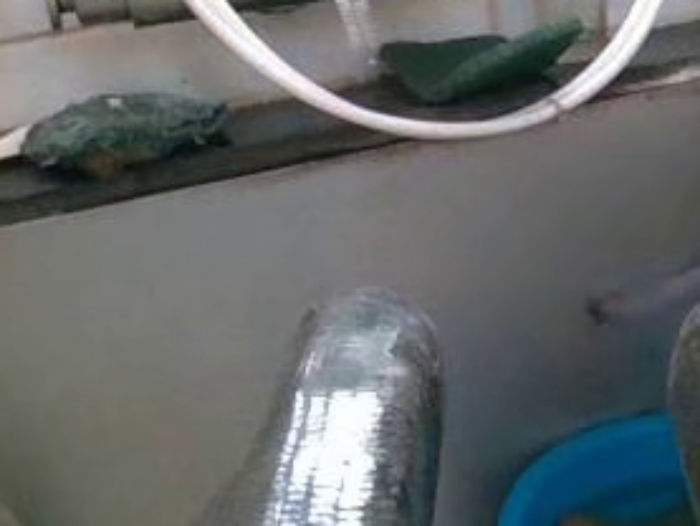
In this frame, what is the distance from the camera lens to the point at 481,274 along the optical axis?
43.2 centimetres

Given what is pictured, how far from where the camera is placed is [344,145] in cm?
39.9

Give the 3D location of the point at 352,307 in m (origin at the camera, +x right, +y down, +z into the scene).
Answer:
(0.000, 0.004, 0.092)

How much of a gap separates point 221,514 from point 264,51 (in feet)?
1.042

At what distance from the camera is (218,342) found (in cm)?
41.2

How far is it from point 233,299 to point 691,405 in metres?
0.324

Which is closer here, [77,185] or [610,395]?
[77,185]

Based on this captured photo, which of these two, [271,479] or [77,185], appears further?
[77,185]

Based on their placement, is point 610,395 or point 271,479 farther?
point 610,395

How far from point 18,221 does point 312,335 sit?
0.317 meters

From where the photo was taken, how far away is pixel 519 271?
43.7 centimetres

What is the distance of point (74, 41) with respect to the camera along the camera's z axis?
0.418m

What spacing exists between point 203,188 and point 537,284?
0.152 m

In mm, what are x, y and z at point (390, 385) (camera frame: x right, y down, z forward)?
(3, 9, 78)

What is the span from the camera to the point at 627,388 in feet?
1.545

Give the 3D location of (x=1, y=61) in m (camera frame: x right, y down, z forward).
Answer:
(-0.136, -0.080, 0.417)

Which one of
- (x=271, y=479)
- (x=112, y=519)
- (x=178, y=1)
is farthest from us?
(x=112, y=519)

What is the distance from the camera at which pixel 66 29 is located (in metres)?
0.411

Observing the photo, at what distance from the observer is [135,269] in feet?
1.294

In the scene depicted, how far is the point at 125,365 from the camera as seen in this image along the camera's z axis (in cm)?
40.6

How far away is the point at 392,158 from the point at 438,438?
32.7 centimetres

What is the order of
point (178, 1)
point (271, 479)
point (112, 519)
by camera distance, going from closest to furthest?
point (271, 479) → point (178, 1) → point (112, 519)

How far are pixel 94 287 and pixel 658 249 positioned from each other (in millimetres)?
245
